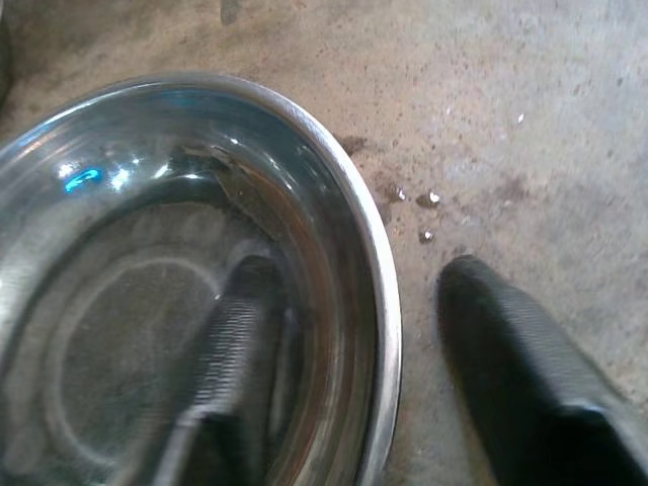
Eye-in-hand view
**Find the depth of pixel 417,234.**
Roughly 119 millimetres from the viewpoint.

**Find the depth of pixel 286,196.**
Roughly 125 millimetres from the viewpoint.

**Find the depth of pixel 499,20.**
Roughly 145 millimetres from the viewpoint.

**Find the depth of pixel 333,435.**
Roughly 89 millimetres from the viewpoint.

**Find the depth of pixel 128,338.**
Roughly 134 millimetres from the viewpoint.

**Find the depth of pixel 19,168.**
Roughly 137 millimetres from the viewpoint.

